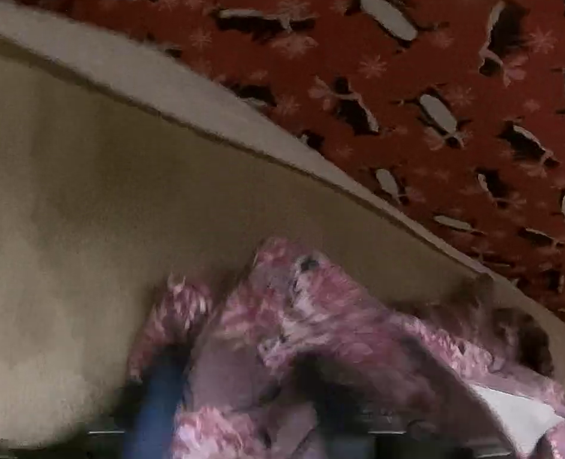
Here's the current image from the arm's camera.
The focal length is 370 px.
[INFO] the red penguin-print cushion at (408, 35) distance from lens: 0.147 metres
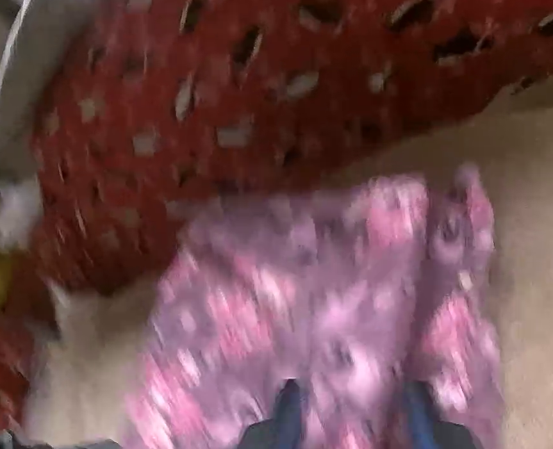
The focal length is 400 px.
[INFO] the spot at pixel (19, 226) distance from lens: 0.680 metres
